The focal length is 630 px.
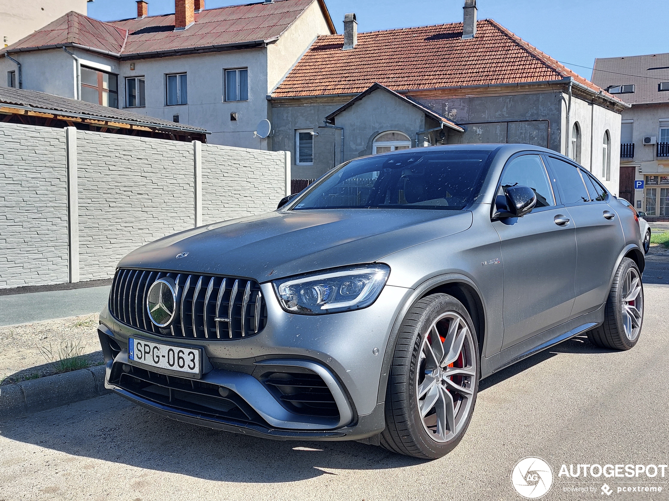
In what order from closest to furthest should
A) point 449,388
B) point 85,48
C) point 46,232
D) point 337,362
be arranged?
point 337,362, point 449,388, point 46,232, point 85,48

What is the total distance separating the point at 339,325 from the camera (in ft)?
9.04

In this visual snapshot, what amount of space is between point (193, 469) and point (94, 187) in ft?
25.5

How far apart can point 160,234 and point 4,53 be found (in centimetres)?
2289

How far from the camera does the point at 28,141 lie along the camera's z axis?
907cm

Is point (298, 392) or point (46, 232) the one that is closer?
point (298, 392)

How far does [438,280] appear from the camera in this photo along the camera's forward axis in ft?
10.4

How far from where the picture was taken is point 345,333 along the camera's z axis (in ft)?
9.04

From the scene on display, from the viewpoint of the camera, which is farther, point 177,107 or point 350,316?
point 177,107

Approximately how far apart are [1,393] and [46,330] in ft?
6.56

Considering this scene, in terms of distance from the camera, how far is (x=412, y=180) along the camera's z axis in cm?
421

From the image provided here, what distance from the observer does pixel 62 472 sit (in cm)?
317

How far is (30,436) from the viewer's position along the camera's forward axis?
373cm

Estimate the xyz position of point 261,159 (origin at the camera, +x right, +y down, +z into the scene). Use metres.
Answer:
(-1.56, -1.95, 13.45)

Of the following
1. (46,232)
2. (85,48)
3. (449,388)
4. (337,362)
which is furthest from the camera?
(85,48)

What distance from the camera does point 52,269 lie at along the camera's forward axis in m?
9.45

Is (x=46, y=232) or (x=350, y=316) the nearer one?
(x=350, y=316)

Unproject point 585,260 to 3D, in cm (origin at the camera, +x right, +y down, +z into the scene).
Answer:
(186, 7, 466)

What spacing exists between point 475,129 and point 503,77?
2.10m

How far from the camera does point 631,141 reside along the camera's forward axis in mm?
42344

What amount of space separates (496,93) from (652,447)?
21.3m

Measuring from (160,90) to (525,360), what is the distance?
26321mm

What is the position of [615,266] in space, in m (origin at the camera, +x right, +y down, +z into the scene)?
(2.32, 0.13, 5.18)
